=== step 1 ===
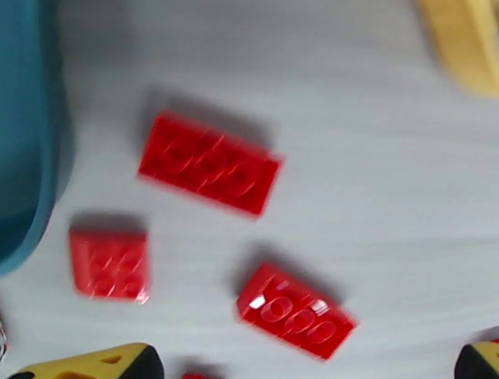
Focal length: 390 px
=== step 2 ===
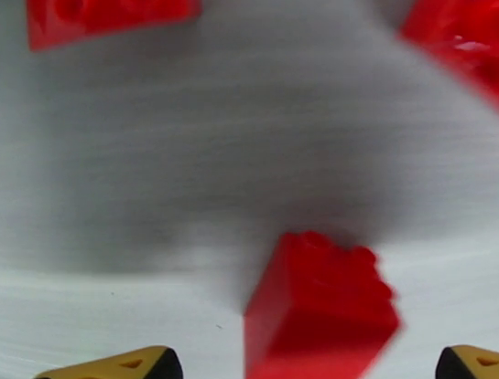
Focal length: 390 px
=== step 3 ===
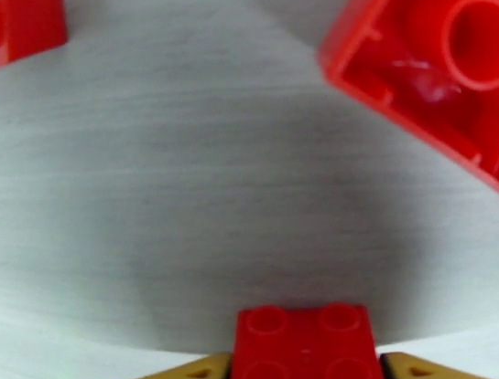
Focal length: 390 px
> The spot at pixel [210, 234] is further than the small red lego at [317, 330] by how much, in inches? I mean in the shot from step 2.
1.0in farther.
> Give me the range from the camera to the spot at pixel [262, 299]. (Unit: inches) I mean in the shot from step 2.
It's 4.3in away.
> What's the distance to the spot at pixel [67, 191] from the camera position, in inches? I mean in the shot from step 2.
That's 4.1in.
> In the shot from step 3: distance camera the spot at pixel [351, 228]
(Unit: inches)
3.1in or so.
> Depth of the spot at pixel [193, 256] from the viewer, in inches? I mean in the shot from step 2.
That's 4.5in.
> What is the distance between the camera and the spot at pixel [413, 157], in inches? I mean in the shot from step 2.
It's 4.0in away.
